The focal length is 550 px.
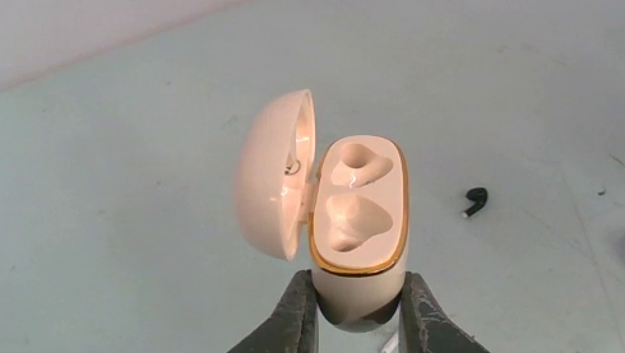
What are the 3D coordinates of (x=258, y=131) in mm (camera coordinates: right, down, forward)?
(-12, -10, 125)

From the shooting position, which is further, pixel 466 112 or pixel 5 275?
pixel 466 112

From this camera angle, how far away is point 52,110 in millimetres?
570

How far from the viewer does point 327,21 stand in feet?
2.142

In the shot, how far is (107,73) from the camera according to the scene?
0.606 m

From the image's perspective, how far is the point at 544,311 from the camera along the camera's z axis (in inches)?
15.13

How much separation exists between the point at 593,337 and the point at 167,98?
0.445 m

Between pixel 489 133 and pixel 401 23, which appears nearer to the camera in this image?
pixel 489 133

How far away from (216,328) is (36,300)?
0.138 m

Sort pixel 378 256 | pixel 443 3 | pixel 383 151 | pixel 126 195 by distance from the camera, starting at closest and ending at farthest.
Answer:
1. pixel 378 256
2. pixel 383 151
3. pixel 126 195
4. pixel 443 3

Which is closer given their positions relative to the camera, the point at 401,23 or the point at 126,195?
the point at 126,195

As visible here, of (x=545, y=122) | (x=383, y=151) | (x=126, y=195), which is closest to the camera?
(x=383, y=151)

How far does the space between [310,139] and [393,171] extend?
2.1 centimetres

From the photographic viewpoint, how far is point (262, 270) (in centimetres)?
42.6

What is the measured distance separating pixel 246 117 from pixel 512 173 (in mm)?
257

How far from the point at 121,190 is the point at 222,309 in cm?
15.5

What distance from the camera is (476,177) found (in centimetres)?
47.7

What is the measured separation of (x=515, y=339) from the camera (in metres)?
0.371

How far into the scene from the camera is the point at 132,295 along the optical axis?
16.52 inches

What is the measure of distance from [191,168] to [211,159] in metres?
0.019

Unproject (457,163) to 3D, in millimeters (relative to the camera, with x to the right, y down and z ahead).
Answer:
(132, -11, 489)

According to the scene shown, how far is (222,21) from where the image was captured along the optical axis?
662mm

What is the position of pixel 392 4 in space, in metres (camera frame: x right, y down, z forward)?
(0.098, -0.207, 0.672)
